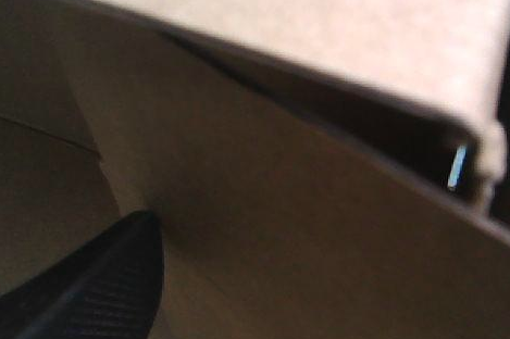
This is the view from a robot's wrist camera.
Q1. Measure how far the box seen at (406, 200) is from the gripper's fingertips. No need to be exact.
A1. 6 cm

